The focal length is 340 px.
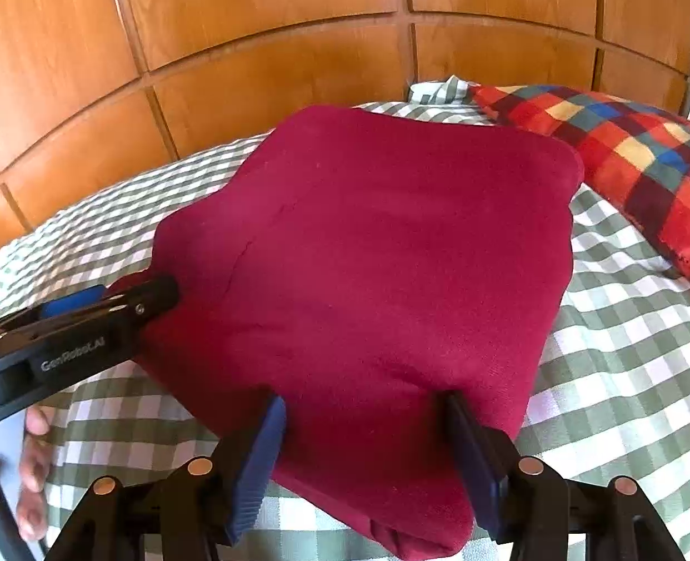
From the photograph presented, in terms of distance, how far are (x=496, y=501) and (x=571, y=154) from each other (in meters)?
0.204

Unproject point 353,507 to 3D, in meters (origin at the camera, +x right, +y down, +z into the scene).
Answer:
(0.002, 0.073, 0.095)

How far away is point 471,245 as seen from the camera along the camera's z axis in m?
0.145

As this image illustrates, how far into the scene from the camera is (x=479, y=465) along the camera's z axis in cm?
7.2

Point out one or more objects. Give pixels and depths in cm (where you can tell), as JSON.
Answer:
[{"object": "cloth", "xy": [382, 301], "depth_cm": 13.1}, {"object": "bed", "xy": [643, 368], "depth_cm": 13.2}, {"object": "plaid pillow", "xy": [688, 212]}]

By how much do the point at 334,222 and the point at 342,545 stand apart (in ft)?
0.471

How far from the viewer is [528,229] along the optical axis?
0.147 metres

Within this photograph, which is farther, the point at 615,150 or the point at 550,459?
the point at 615,150

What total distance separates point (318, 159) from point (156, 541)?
0.228 metres

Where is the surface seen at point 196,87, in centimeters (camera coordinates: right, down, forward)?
(-22.5, -29.9, 43.2)

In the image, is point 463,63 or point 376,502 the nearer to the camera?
point 376,502

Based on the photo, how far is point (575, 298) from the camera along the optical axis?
0.173 meters

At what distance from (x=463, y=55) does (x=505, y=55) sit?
0.277 feet

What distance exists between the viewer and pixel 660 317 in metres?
0.145

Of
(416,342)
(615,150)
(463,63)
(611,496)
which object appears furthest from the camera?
(463,63)

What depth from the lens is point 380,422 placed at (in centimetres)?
10.6

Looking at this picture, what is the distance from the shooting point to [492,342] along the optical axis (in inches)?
4.54

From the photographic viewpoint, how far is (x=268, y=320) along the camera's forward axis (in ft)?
0.451
